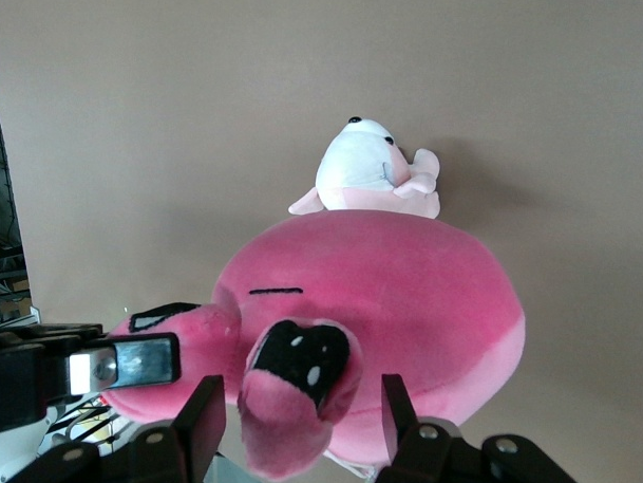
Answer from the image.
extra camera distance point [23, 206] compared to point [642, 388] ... 85.6 centimetres.
